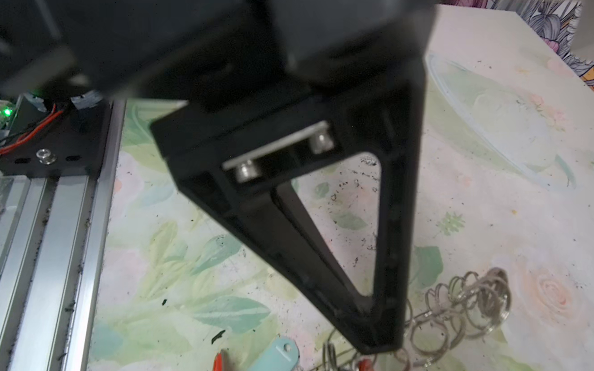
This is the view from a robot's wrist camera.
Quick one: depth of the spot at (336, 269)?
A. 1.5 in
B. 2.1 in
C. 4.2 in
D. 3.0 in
C. 4.2 in
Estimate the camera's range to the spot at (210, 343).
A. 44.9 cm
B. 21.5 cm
B. 21.5 cm
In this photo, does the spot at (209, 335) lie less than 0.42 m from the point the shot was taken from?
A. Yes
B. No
A. Yes
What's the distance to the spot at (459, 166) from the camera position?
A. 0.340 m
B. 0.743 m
A. 0.340 m
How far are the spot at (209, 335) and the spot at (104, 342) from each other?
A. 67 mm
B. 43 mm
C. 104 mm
A. 67 mm
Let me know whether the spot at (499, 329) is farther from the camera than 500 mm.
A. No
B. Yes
A. No
